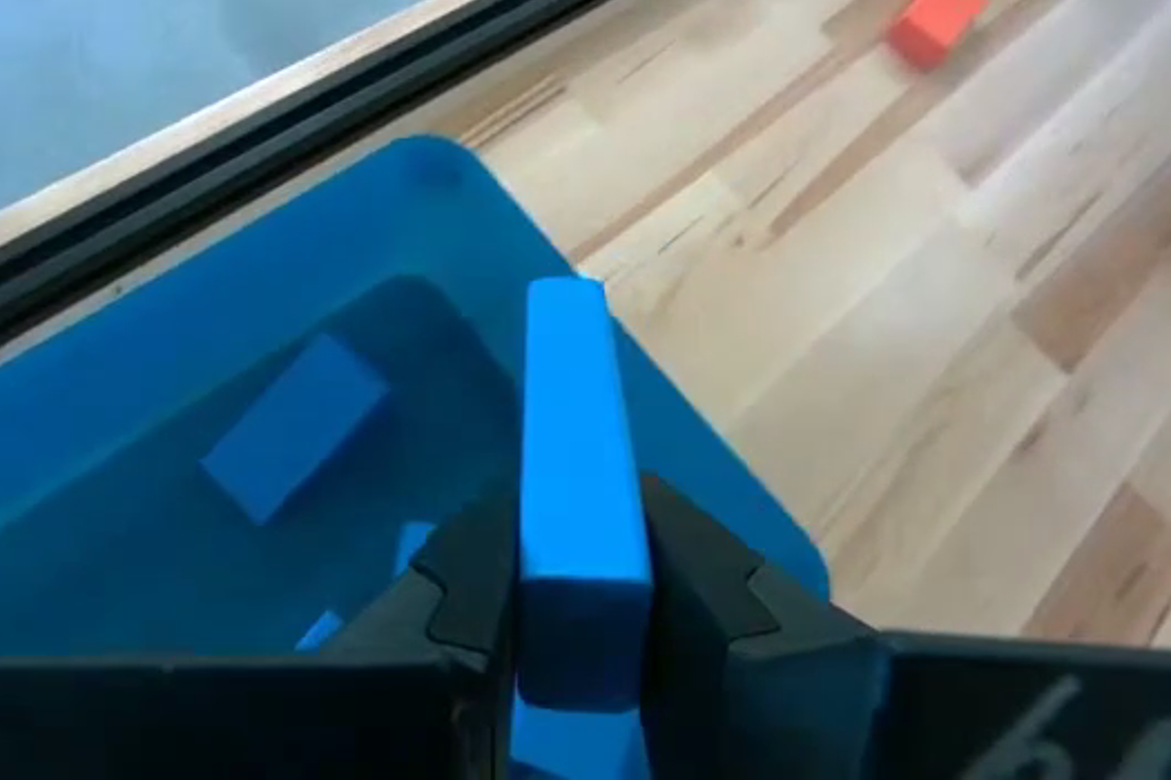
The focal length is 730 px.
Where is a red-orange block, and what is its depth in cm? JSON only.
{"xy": [940, 16], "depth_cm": 37.4}
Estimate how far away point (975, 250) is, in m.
0.34
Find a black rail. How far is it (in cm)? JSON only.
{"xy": [230, 134], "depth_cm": 27.1}
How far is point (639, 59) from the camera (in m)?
0.34
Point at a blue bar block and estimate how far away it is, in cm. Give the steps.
Location: (574, 457)
Endpoints: (520, 494), (639, 494)
Apparent size = 639 - 520 = 119 px
True size ≈ 1.4 cm
Depth = focal length × true size / apparent size = 730 × 1.4 / 119 = 8.6 cm
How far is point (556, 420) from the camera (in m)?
0.10
